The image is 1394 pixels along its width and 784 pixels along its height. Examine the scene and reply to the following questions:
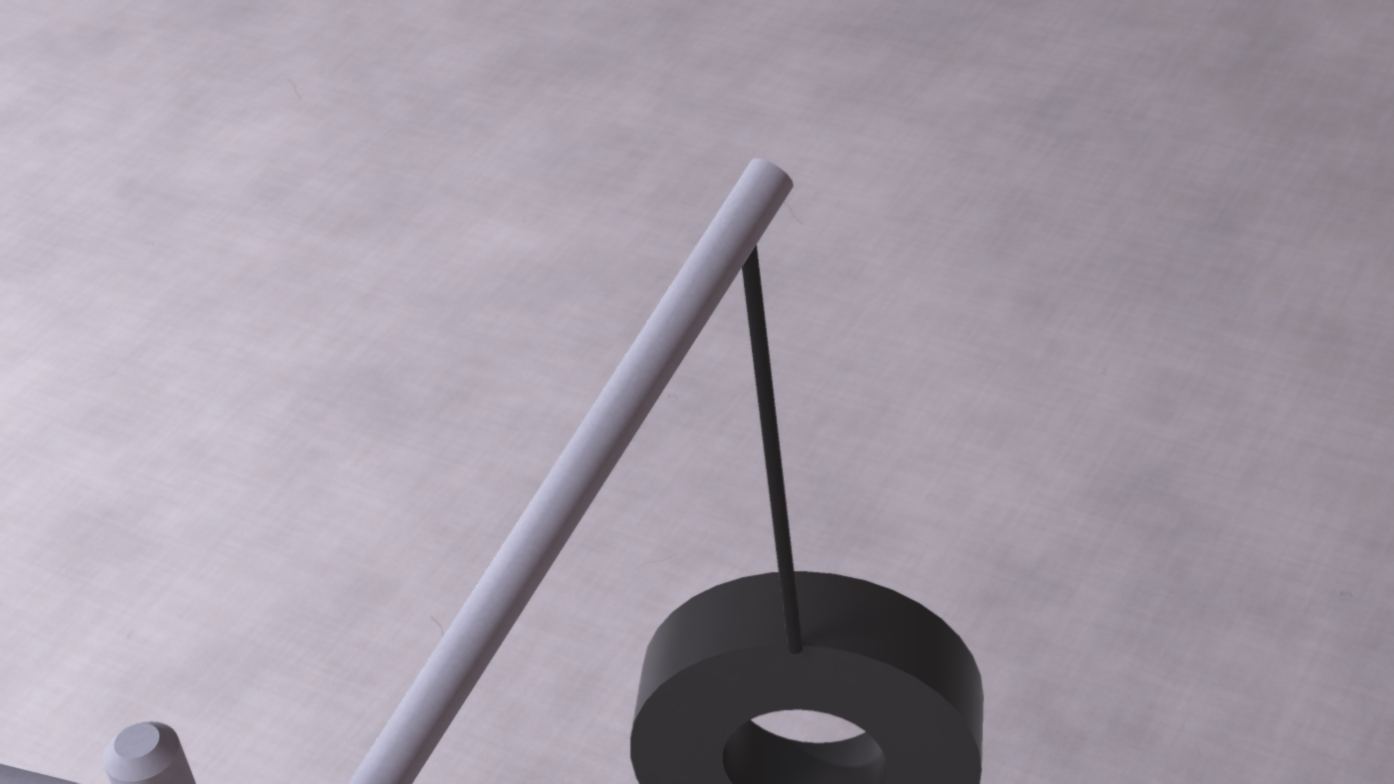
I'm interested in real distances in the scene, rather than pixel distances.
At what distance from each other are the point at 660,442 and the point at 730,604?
392 millimetres

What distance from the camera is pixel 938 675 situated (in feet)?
1.45

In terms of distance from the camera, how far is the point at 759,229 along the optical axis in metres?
0.37

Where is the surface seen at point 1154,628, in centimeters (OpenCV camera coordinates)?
(14.5, 7.5, 74.5)

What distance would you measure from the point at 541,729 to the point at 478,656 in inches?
15.94

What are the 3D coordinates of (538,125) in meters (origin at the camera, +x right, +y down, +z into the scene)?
(-0.067, -0.113, 0.997)

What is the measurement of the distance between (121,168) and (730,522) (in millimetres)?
358

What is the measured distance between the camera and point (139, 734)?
0.962 feet

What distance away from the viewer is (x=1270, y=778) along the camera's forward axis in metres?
0.70

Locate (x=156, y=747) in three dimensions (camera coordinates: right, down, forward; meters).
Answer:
(-0.067, 0.044, 0.291)

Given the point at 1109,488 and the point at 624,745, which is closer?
the point at 624,745

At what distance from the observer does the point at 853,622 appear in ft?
1.44

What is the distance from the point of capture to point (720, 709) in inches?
17.62

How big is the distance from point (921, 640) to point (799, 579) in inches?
1.01

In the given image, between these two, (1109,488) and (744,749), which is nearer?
(744,749)

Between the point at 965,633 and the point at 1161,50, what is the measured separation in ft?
1.12

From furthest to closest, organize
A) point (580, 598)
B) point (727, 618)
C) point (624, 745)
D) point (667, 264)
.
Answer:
point (667, 264) > point (580, 598) > point (624, 745) > point (727, 618)

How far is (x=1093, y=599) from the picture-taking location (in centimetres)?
75.7

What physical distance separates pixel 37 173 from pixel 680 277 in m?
0.71

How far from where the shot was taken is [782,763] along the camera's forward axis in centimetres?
47.5

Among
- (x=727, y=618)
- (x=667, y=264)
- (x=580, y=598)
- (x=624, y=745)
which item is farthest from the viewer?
(x=667, y=264)

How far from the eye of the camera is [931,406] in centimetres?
83.6

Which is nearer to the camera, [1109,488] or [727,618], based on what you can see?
[727,618]
